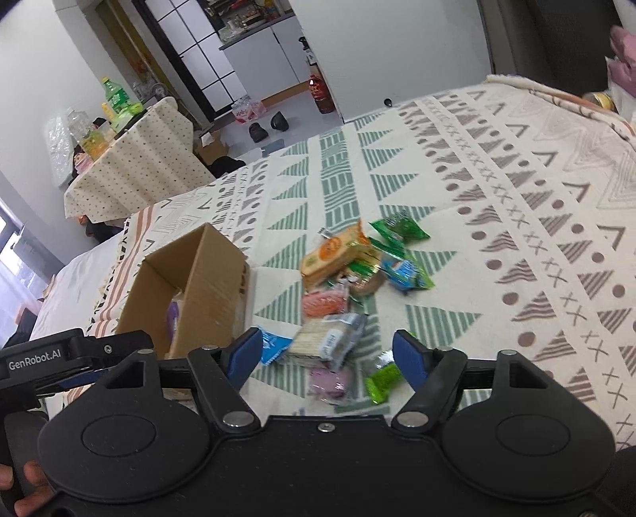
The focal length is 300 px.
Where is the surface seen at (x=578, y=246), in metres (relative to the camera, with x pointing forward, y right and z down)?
(0.234, 0.272, -0.016)

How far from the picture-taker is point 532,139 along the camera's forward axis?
352mm

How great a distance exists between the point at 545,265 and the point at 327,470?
303mm

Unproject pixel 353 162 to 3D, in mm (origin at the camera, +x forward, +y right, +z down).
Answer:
(503, 48, -175)

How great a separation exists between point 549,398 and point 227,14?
130.02 inches

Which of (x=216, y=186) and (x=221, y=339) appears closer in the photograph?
(x=221, y=339)

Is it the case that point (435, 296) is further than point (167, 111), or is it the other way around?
point (167, 111)

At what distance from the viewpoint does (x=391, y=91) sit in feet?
4.535

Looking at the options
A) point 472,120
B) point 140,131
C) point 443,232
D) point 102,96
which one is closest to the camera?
point 443,232

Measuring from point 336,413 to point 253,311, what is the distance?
0.581 feet

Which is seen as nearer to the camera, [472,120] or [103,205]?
[472,120]

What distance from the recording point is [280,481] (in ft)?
0.130

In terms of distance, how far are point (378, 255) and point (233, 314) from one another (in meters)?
0.179

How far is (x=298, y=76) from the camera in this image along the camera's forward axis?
2285mm

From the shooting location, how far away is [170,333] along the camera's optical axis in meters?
0.347

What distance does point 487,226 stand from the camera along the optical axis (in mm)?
309

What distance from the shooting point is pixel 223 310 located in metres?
0.314

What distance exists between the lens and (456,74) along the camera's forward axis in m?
1.261

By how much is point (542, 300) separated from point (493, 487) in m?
0.260

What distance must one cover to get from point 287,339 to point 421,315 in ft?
0.461

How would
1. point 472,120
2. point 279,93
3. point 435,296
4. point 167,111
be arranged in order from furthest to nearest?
point 279,93
point 167,111
point 472,120
point 435,296

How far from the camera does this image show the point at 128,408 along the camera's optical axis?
0.050 m

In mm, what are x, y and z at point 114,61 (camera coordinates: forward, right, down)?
(1953, -2227, -2094)
